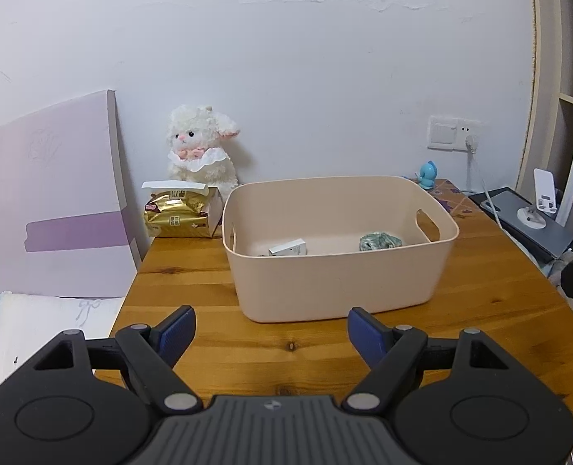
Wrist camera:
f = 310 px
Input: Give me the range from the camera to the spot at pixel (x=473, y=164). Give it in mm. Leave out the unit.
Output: 780
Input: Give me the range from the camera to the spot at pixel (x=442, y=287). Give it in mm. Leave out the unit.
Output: 429
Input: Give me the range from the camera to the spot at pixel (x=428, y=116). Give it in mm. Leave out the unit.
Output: 703
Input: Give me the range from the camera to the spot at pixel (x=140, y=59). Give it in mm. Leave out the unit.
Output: 575
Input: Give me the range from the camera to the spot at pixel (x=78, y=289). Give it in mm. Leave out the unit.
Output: 737
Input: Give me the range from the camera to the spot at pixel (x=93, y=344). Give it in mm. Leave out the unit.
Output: 82
